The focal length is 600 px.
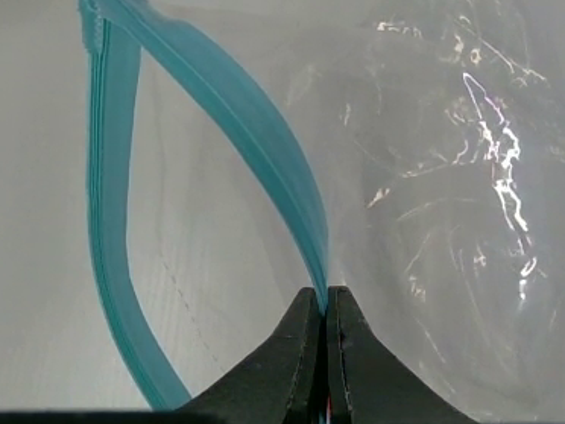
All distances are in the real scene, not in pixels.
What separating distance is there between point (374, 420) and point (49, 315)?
282 millimetres

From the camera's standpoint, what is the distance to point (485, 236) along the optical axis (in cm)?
24.7

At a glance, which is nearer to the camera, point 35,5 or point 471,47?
point 471,47

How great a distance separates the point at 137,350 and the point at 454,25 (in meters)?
0.211

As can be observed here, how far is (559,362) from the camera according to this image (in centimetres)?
23.4

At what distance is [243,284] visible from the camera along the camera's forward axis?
0.934 ft

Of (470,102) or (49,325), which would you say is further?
(49,325)

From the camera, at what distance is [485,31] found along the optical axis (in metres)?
0.256

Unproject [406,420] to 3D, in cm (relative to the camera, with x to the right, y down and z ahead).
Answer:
(1.5, 2.5, 7.1)

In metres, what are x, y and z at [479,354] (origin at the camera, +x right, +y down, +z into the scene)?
(0.083, 0.060, 0.244)

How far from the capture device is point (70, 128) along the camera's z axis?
0.324 m

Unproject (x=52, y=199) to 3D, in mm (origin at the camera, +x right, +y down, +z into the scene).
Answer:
(-120, -6, 324)

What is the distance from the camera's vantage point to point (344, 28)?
27.8 cm

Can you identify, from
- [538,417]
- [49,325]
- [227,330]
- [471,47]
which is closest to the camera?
[538,417]

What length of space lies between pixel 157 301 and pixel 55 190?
84mm

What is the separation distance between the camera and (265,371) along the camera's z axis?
92 mm

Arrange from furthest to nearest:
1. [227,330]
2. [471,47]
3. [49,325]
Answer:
[49,325], [227,330], [471,47]

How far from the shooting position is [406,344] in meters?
0.254

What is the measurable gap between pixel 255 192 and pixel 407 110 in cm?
8.1

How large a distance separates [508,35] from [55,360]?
0.272 metres

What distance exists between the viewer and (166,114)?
0.306 meters

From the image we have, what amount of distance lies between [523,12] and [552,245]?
102mm

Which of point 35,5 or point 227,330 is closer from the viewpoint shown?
point 227,330
